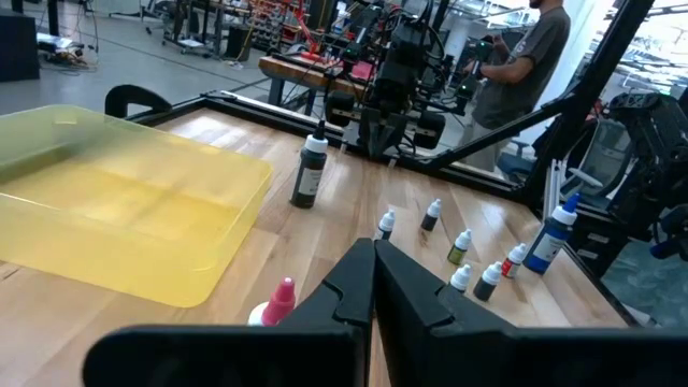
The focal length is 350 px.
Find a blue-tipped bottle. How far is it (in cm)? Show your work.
Pixel: (555, 231)
Endpoints: (531, 270), (577, 194)
Apparent span = √((577 - 531)² + (270 - 194)²) = 89 px
Real span ≈ 12.1 cm
Distance = focal length · real span / apparent span = 350 · 12.1 / 89 = 47.6 cm
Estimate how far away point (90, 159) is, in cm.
40.9
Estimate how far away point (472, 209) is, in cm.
63.1
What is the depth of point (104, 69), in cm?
295.6
